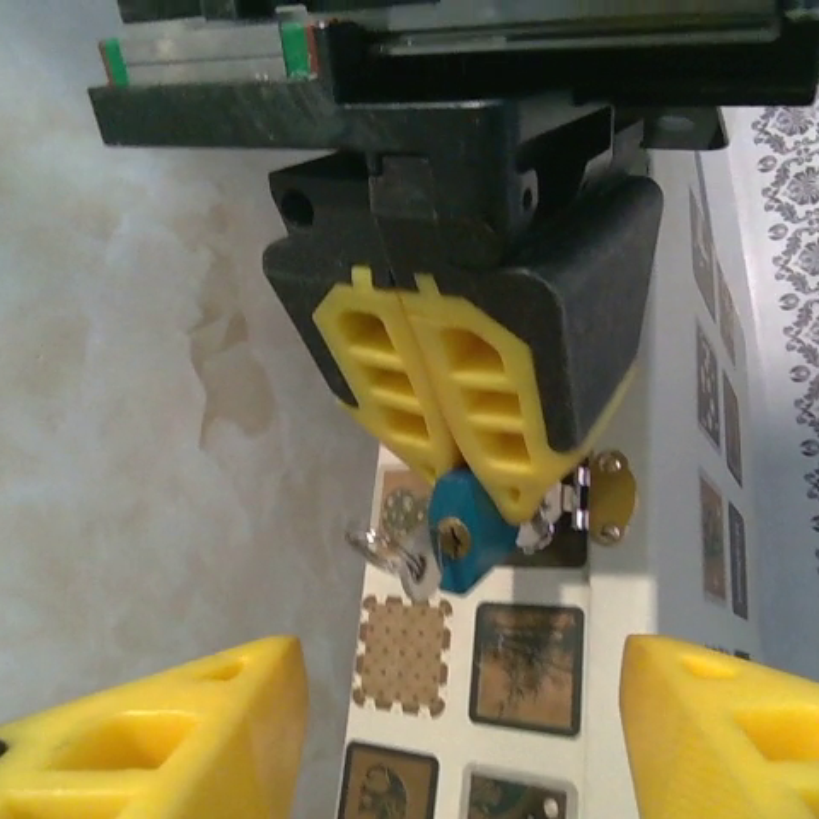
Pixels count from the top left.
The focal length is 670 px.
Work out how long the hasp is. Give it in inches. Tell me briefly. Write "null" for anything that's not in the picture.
0.8 in end to end.
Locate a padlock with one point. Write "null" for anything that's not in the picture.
(464, 543)
